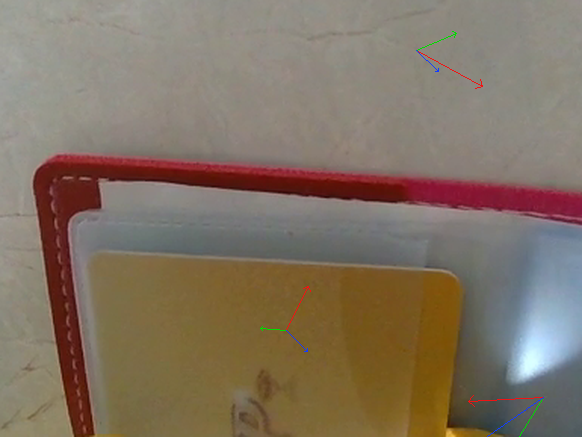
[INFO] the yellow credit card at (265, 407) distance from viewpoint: 9 centimeters
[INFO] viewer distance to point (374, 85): 8 centimeters
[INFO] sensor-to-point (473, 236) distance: 8 centimeters
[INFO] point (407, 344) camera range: 9 centimeters
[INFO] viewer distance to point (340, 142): 9 centimeters
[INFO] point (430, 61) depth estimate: 8 centimeters
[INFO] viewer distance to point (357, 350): 9 centimeters
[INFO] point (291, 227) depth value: 9 centimeters
